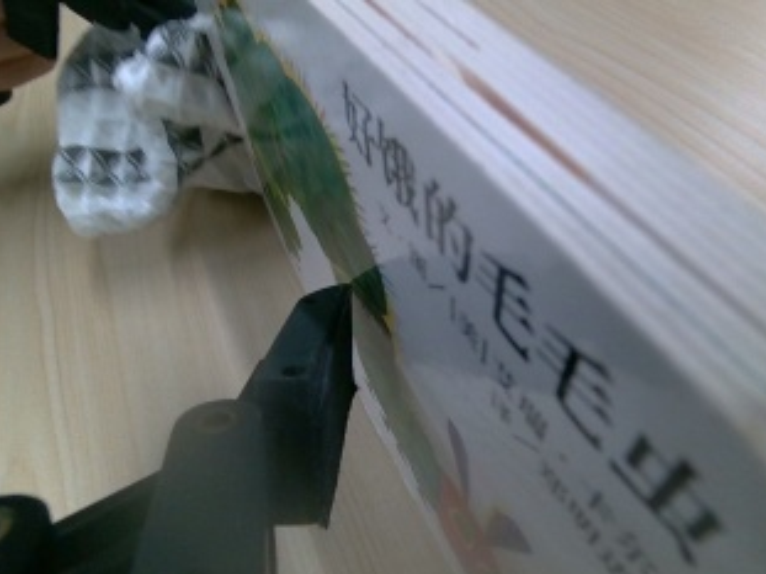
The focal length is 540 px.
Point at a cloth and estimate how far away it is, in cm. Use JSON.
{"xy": [151, 134], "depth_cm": 18.8}
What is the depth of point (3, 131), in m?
0.29
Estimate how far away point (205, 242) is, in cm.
21.8
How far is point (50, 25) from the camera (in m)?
0.18
